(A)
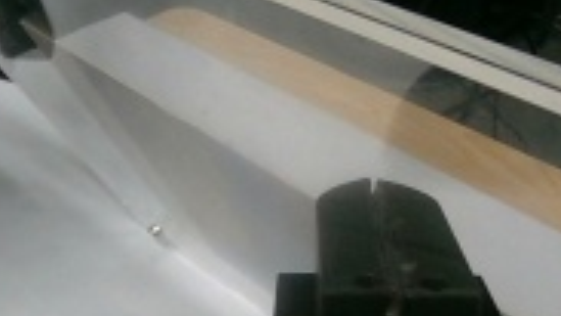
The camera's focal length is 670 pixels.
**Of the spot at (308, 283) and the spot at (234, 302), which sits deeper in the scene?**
spot at (234, 302)

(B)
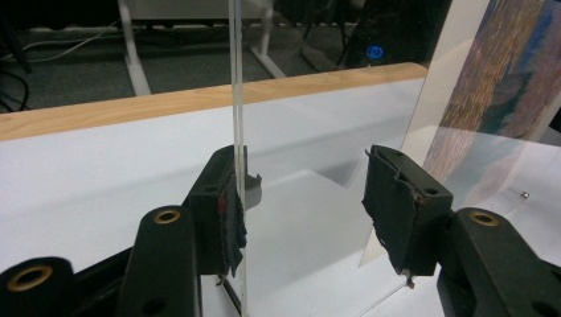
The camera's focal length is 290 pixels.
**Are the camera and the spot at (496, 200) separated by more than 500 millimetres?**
No

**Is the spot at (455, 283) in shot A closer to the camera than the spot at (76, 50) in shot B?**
Yes

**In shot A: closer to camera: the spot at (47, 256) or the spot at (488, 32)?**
spot at (47, 256)

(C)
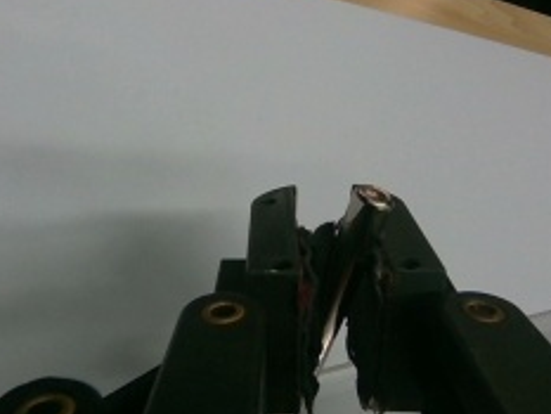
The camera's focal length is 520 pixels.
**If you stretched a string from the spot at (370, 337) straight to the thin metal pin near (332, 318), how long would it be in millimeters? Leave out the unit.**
12

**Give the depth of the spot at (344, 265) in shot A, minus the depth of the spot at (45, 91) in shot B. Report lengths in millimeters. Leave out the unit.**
-1210

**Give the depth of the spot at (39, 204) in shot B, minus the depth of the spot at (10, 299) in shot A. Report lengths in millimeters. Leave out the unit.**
-130

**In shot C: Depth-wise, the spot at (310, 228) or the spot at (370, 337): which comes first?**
spot at (370, 337)

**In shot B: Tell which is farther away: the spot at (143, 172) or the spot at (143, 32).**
spot at (143, 32)

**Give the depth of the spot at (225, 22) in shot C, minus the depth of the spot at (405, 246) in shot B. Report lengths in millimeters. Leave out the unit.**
113

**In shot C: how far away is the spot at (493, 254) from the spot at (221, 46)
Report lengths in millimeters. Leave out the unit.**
128

